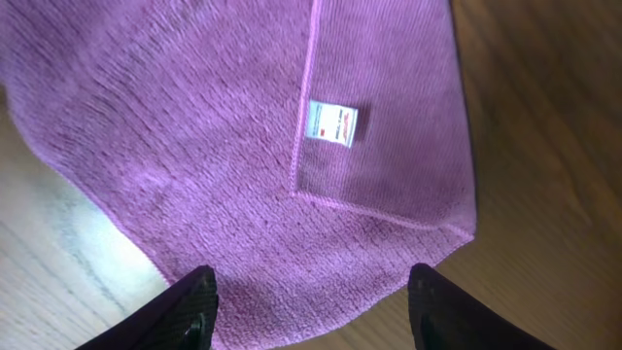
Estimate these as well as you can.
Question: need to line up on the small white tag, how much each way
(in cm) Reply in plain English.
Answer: Adjust 1.4 centimeters right and 2.1 centimeters up.

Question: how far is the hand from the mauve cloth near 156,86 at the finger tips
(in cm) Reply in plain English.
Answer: Looks like 15.3 centimeters.

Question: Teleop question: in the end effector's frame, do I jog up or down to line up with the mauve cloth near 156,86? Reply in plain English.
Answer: It's up in the gripper's frame.

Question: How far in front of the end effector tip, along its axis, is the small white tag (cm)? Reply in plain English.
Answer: That'd be 11.3 centimeters.

